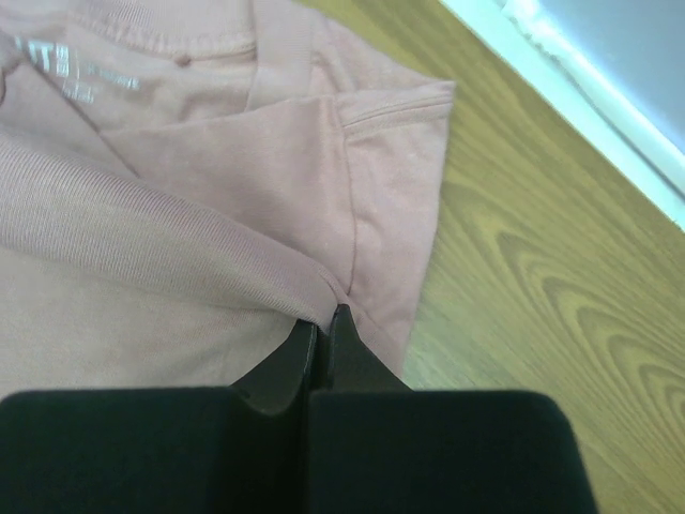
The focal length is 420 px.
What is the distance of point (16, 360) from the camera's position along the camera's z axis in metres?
0.166

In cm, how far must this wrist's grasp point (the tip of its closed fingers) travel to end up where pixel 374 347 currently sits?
3.4

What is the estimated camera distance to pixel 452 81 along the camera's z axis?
185 mm

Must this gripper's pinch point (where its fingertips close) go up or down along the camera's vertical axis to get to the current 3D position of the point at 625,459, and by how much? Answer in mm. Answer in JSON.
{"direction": "down", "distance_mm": 72}

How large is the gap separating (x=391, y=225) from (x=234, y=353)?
0.083m

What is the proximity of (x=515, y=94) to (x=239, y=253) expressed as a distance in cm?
14.3

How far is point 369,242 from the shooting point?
177 millimetres

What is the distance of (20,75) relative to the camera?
17.1 centimetres

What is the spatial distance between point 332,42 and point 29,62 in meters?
0.126

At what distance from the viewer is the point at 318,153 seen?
0.178 meters

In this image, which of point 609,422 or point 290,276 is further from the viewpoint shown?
point 609,422

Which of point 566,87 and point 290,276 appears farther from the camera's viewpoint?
point 566,87

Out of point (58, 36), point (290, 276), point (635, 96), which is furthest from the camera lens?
point (635, 96)

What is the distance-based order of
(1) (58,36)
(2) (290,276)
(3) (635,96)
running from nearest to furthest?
(2) (290,276)
(1) (58,36)
(3) (635,96)

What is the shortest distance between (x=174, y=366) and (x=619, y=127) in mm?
226

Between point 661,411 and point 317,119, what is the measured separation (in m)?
0.205

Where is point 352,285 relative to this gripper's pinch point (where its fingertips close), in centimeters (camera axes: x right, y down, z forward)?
(0.9, -0.9, 2.6)

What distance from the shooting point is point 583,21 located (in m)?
0.189

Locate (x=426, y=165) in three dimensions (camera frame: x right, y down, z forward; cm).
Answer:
(3.5, -4.0, 18.0)

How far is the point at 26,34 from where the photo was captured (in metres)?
0.172

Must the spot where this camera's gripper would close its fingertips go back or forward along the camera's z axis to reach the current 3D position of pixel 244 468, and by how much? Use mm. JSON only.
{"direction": "back", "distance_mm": 103}

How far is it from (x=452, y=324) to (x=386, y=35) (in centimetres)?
13.3

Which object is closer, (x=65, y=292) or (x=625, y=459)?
(x=65, y=292)

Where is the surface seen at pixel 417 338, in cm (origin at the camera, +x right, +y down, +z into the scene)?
(3.2, 3.5, 18.4)

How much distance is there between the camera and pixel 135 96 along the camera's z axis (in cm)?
17.4

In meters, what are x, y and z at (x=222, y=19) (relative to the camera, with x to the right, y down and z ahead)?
(-0.053, -0.103, 0.179)

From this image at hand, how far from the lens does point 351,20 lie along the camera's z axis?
187 millimetres
